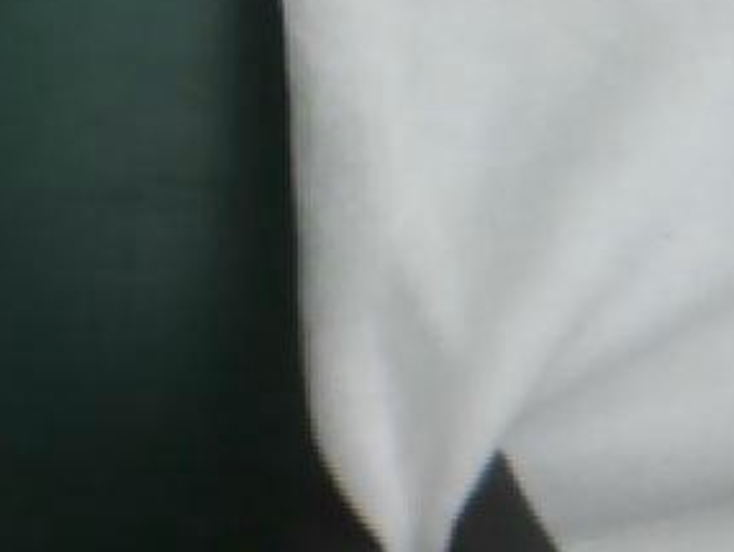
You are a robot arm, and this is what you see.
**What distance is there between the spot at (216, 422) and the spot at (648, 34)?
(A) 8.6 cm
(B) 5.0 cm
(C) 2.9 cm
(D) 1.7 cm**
(A)

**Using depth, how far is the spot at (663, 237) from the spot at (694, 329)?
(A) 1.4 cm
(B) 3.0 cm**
(A)

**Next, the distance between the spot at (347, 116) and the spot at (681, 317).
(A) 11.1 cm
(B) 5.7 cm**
(B)

